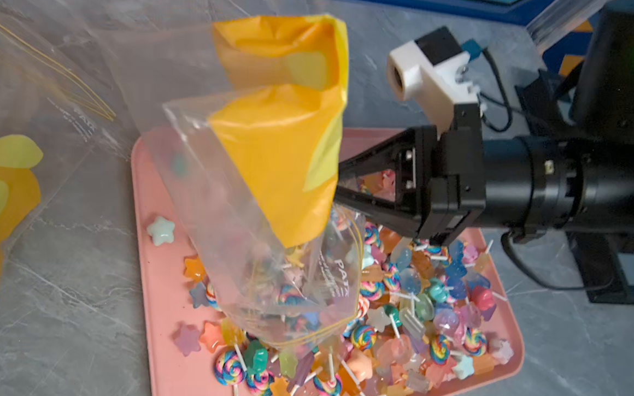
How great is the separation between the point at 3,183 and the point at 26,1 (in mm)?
216

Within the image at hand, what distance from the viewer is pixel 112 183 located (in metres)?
0.293

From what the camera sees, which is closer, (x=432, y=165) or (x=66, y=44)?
(x=432, y=165)

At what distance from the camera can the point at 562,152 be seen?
259mm

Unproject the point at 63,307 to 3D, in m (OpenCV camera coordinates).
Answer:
(-0.190, 0.077, 0.242)

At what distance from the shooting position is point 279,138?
0.127 metres

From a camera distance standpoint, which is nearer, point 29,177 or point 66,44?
point 29,177

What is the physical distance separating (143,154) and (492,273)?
1.292 feet

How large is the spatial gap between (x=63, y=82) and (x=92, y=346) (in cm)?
22.2

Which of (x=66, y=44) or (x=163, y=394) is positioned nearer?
(x=163, y=394)

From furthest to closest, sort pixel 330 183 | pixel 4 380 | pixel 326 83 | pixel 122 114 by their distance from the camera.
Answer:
pixel 122 114 > pixel 4 380 > pixel 330 183 > pixel 326 83

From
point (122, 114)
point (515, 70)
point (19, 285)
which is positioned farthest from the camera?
point (515, 70)

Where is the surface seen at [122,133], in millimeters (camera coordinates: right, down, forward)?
(-180, -56, 314)

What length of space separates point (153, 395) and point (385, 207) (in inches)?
8.15

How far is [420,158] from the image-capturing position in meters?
0.270

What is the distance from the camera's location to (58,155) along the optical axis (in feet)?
0.914

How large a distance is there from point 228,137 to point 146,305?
196 mm

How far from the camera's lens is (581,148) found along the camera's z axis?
0.843ft

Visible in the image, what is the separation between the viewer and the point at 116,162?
0.988 ft

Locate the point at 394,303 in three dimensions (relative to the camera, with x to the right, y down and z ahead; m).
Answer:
(0.069, 0.094, 0.363)

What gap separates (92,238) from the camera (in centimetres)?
27.0

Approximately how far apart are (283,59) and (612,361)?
1.848 ft

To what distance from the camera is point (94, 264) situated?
0.263 metres
